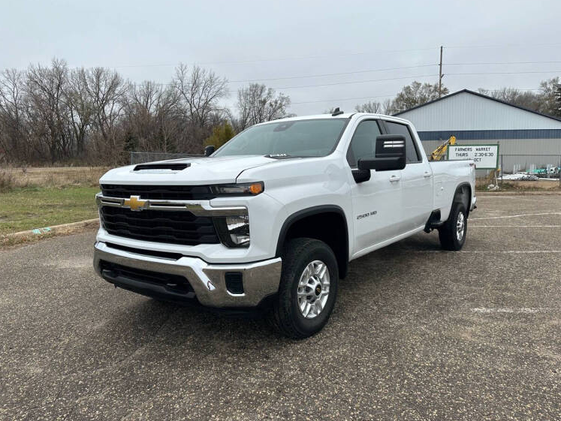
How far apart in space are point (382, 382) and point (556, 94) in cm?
8303

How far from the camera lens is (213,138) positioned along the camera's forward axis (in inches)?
1987

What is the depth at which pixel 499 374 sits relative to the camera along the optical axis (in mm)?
2695

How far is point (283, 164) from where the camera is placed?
2.97 metres

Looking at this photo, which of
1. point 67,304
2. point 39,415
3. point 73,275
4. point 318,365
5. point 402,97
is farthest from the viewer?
point 402,97

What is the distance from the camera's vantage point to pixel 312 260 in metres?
3.15

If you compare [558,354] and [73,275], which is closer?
[558,354]

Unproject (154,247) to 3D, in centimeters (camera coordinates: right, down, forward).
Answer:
(-92, 27, 295)

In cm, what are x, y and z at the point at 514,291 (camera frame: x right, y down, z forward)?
(248, 86, 430)

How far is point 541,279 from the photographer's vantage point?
4.69 m

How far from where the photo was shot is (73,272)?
205 inches

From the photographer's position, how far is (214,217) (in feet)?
8.83

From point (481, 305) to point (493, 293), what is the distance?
0.47 m

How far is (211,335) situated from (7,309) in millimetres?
2244

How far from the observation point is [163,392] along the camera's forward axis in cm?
256

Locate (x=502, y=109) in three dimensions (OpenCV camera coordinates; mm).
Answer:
(19261, -8786, 34905)

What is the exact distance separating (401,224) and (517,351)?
5.93 ft

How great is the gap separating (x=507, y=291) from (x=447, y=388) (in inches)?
87.9

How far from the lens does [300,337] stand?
3152 mm

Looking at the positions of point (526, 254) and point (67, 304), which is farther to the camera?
point (526, 254)

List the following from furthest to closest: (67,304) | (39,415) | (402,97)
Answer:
(402,97)
(67,304)
(39,415)

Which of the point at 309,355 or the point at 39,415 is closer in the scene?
the point at 39,415

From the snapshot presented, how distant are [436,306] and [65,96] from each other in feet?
234
